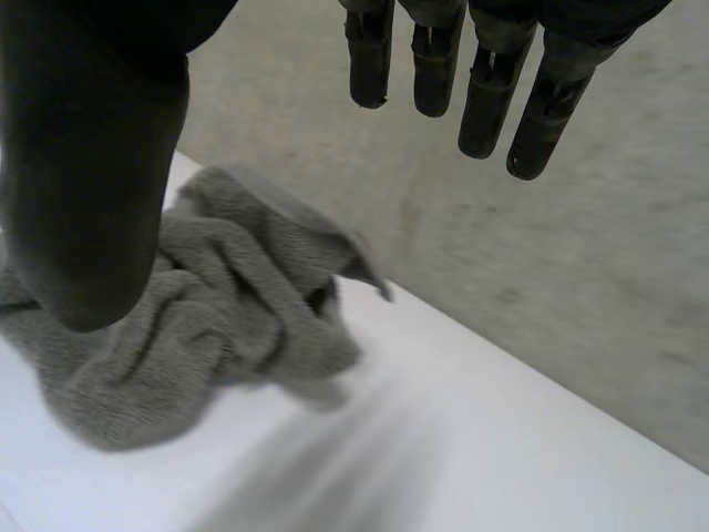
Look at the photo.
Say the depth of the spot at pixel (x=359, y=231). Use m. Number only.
0.707
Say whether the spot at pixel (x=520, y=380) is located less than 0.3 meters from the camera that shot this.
No
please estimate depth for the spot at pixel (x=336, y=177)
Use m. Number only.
0.715
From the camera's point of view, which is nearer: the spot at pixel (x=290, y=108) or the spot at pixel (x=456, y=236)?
spot at pixel (x=456, y=236)
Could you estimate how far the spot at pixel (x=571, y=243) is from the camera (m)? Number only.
0.566
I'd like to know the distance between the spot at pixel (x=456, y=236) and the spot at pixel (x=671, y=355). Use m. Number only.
0.302
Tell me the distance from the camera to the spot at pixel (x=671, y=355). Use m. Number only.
0.529
